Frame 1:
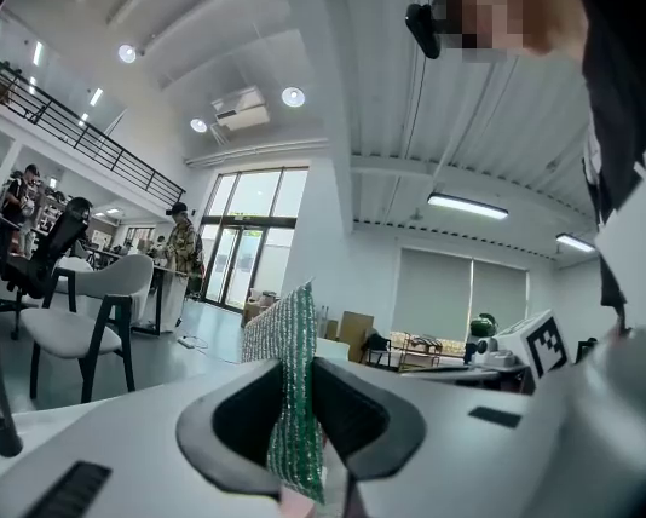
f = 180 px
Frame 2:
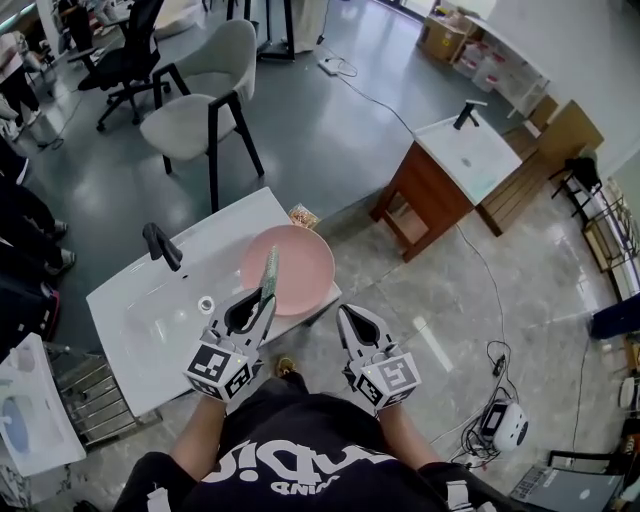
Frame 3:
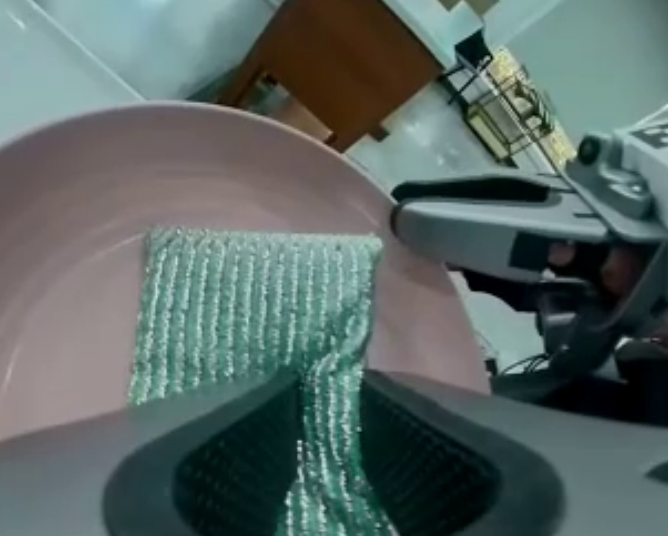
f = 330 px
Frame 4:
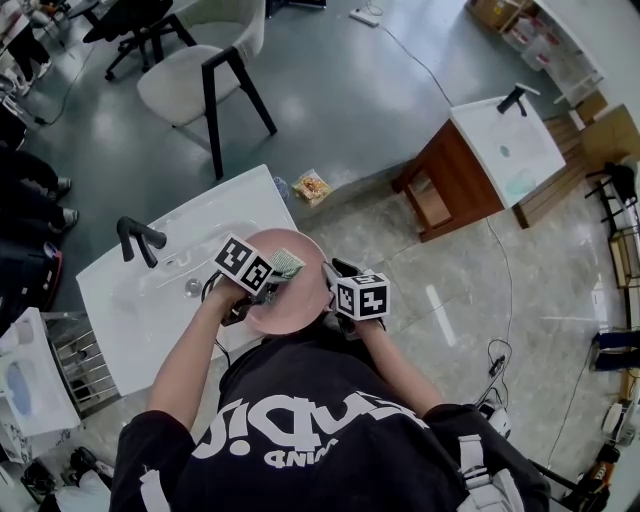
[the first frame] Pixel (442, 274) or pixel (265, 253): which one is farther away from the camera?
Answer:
pixel (265, 253)
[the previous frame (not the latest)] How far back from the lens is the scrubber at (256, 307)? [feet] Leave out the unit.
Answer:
0.4
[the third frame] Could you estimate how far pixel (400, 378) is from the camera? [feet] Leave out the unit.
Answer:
0.3
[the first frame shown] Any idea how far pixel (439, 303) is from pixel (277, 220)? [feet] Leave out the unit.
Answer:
13.7
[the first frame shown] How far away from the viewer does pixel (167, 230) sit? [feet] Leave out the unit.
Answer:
15.2
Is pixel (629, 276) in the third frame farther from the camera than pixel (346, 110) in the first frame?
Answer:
Nope
